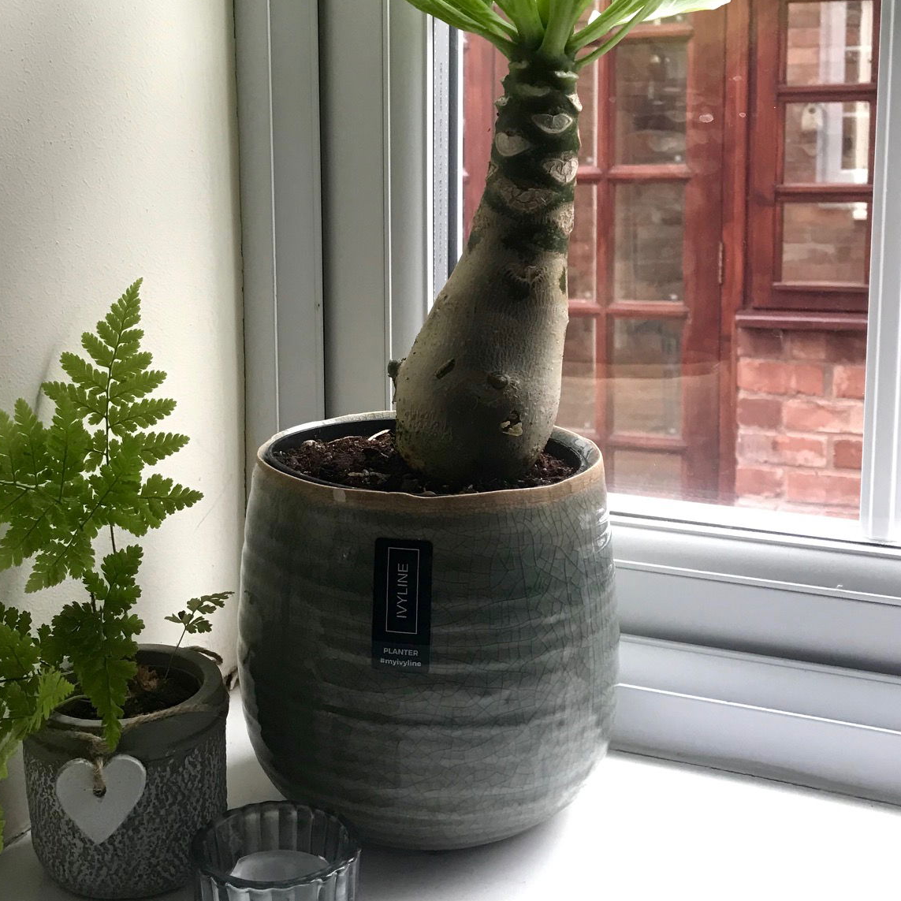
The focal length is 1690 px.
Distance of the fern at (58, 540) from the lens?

About 79.6 cm.

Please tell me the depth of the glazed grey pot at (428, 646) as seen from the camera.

That's 78.0 cm.

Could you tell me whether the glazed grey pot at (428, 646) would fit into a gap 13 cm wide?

no

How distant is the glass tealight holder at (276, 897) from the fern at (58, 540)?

They're about 19.1 cm apart.

